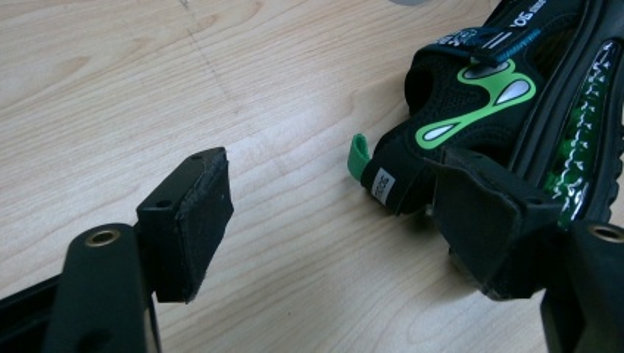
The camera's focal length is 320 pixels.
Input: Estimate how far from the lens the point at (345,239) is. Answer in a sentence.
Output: The point at (345,239) lies at roughly 0.164 meters from the camera.
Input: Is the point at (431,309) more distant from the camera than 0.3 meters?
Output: No
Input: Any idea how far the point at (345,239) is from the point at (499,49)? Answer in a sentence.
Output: The real-world distance between the point at (345,239) and the point at (499,49) is approximately 0.106 meters.
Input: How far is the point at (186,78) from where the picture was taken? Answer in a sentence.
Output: The photo places the point at (186,78) at a depth of 0.193 meters.
